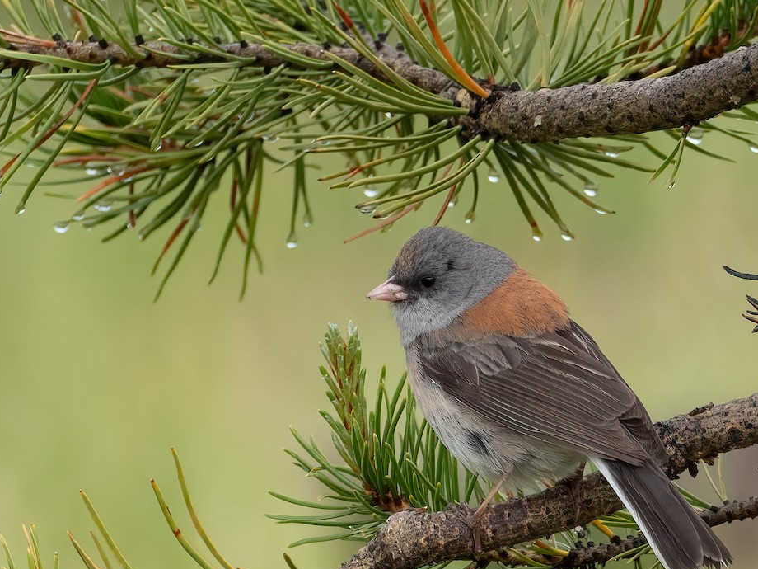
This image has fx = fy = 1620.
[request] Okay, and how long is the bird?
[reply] around 0.145 m
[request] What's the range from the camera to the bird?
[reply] around 0.521 m
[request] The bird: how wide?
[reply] around 0.059 m
